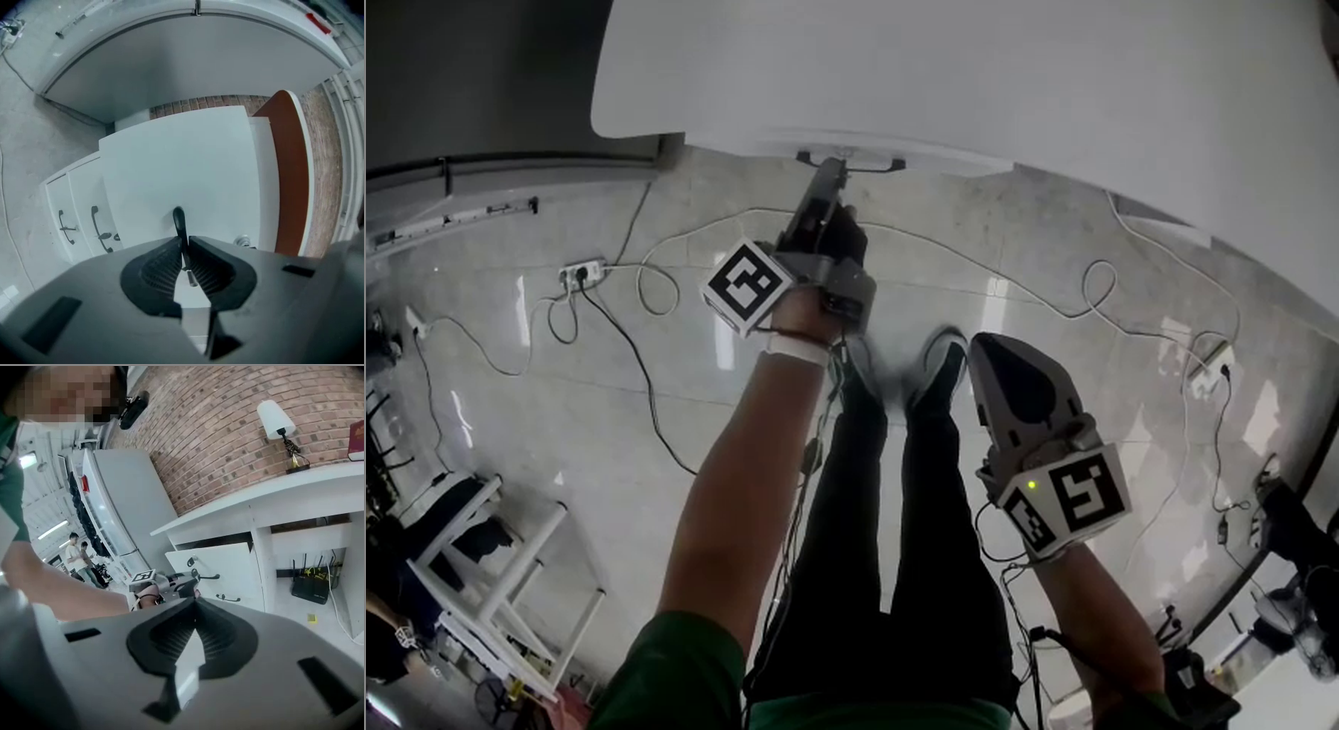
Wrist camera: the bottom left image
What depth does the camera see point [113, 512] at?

Approximately 0.625 m

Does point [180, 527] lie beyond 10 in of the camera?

Yes

